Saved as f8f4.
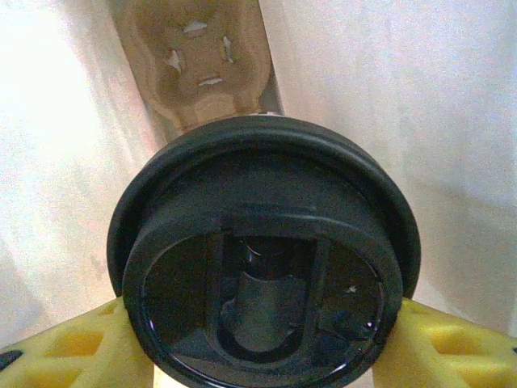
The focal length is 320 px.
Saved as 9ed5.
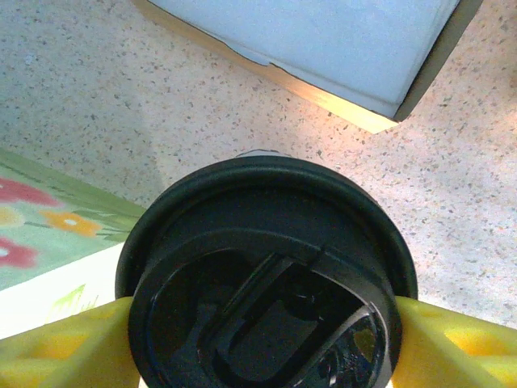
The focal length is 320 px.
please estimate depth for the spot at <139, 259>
approx. 9.1 centimetres
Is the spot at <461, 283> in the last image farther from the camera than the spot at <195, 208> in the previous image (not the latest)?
yep
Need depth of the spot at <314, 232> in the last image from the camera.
approx. 7.2 centimetres
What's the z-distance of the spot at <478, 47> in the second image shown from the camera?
approx. 23.7 centimetres
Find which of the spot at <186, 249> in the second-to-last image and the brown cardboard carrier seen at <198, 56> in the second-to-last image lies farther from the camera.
the brown cardboard carrier seen at <198, 56> in the second-to-last image
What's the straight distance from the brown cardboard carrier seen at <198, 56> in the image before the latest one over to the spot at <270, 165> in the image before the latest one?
approx. 24.7 centimetres
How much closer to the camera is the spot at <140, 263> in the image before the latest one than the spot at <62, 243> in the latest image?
7.3 centimetres
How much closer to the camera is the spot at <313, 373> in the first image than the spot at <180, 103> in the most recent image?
17.0 centimetres
